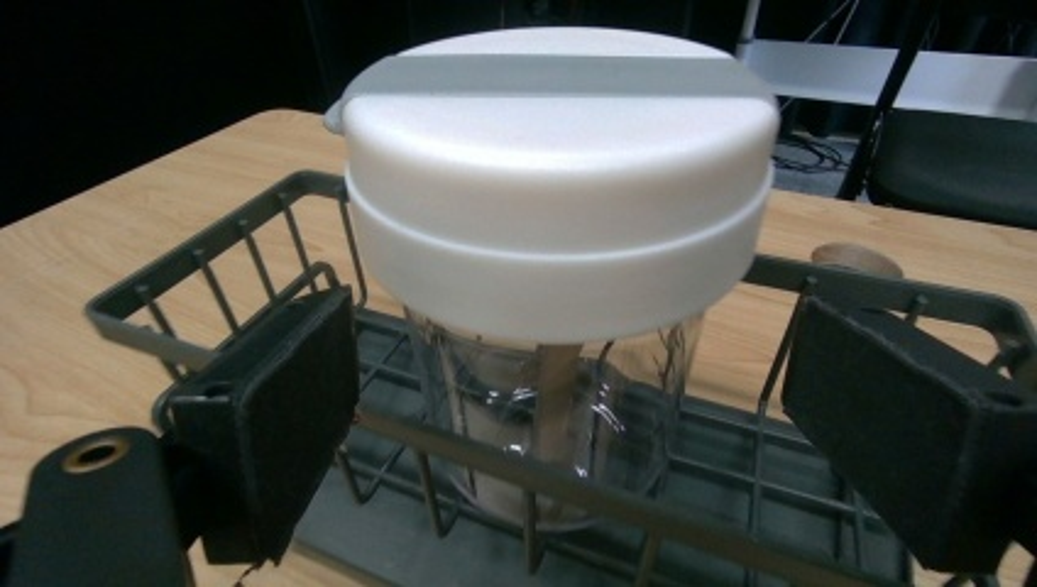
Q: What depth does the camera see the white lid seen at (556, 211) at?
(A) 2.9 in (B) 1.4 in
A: A
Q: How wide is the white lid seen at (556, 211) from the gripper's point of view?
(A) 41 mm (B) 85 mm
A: A
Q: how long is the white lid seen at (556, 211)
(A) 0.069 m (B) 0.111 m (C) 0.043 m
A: A
